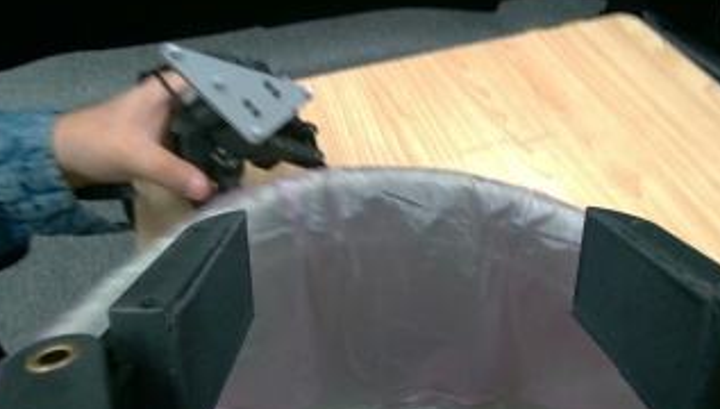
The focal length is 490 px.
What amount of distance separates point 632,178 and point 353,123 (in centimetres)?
26.0

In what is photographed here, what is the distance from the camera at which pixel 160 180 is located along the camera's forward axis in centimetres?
32.3

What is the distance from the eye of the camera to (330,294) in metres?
0.191

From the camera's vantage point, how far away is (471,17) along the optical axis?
1597 mm

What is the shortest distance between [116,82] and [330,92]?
120.4cm

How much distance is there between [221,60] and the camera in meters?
0.297

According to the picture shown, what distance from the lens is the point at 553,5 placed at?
1627 mm

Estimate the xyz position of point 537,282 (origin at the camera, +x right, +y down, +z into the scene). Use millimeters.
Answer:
(63, 28, 174)

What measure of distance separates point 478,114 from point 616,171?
138 mm

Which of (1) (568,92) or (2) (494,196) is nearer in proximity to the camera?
(2) (494,196)

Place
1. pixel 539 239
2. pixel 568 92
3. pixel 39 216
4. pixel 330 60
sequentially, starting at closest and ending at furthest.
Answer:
pixel 539 239
pixel 39 216
pixel 568 92
pixel 330 60

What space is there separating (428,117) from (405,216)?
32.6 centimetres

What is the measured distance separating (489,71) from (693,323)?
0.495 m

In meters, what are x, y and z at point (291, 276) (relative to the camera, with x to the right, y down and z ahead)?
(-0.025, 0.027, 0.184)

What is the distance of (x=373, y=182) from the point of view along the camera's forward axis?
0.572 ft

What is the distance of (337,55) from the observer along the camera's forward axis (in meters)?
1.476

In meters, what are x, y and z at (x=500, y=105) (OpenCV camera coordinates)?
(0.143, -0.100, 0.495)

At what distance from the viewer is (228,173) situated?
13.26 inches

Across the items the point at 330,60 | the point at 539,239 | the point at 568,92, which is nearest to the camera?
the point at 539,239

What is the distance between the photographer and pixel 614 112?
0.486m

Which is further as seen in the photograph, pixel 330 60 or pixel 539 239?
pixel 330 60

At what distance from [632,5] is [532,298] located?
1.632 m

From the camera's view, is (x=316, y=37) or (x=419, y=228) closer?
(x=419, y=228)
